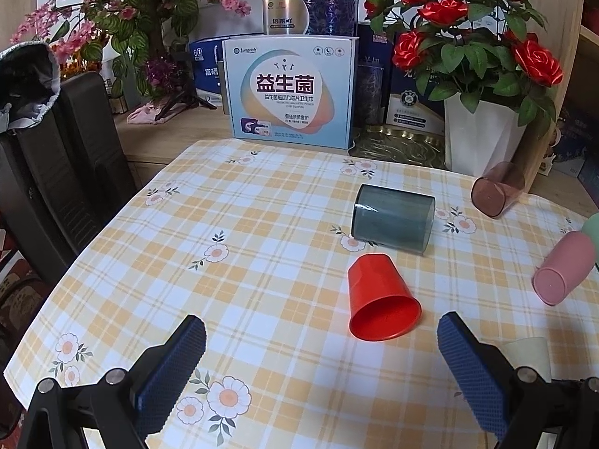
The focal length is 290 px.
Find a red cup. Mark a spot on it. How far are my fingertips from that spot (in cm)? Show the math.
Where the fingertips would meet: pixel (319, 308), depth ≈ 13.1 cm
Red cup: pixel (385, 311), depth ≈ 27.6 cm
Ahead = object depth − fingertip depth = 27.6 − 13.1 = 14.5 cm
Right of the fingertips ≈ 6.6 cm
Down from the fingertips ≈ 4.4 cm
Total distance = √(ahead² + right² + down²) = √(14.5² + 6.6² + 4.4²) = 16.5 cm
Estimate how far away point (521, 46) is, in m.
0.246
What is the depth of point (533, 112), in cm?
29.5
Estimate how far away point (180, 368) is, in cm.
8.3
